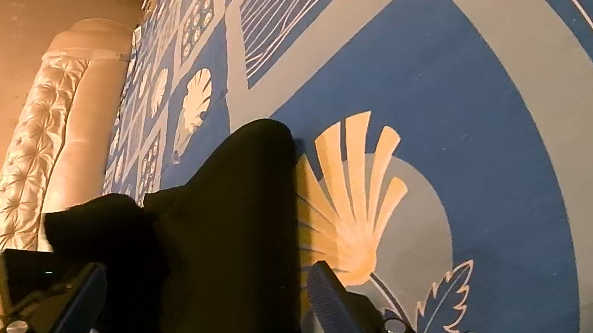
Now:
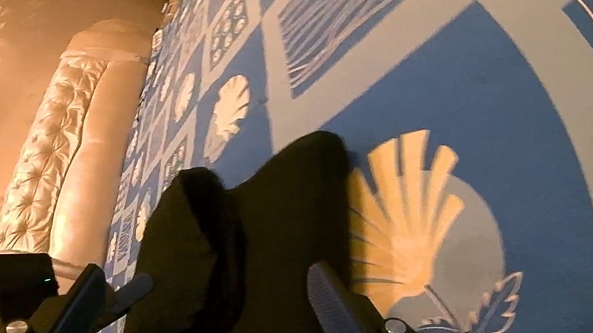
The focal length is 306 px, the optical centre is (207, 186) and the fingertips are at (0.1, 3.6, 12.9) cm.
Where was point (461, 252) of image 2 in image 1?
[406, 238]
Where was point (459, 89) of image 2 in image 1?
[404, 66]
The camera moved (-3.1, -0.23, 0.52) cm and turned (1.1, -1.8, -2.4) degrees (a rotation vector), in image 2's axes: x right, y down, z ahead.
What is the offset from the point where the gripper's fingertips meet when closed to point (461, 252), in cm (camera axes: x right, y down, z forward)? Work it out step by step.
Same point in image 1: (406, 238)
Lens distortion: too large to triangulate
Depth ≈ 11.0 cm
Right of the camera ≈ 12.6 cm
Down from the camera ≈ 3.3 cm
From the fingertips = (right, down, depth) - fingertips = (12.6, 3.3, 11.0) - (0.1, 3.6, 12.9) = (12.5, -0.3, -1.9) cm
Between the fingers? no
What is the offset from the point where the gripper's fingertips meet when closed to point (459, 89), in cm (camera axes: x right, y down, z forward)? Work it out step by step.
Same point in image 1: (404, 66)
Lens distortion: too large to triangulate
Depth ≈ 12.3 cm
Right of the camera ≈ 14.3 cm
Down from the camera ≈ -5.6 cm
From the fingertips = (right, down, depth) - fingertips = (14.3, -5.6, 12.3) - (0.1, 3.6, 12.9) = (14.2, -9.2, -0.6) cm
Between the fingers? no
